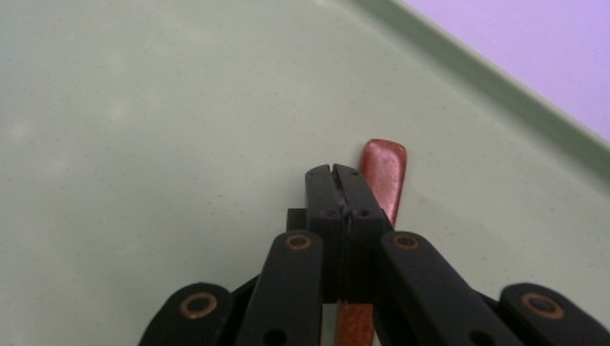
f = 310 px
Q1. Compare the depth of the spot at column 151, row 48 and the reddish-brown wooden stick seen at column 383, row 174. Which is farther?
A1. spot at column 151, row 48

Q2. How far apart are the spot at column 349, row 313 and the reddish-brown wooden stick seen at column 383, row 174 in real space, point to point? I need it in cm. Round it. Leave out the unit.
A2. 4

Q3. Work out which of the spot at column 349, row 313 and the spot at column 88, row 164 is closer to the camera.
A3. spot at column 349, row 313

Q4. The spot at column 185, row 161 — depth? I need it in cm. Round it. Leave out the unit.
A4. 12

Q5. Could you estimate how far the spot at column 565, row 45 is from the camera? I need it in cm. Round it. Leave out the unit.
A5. 13

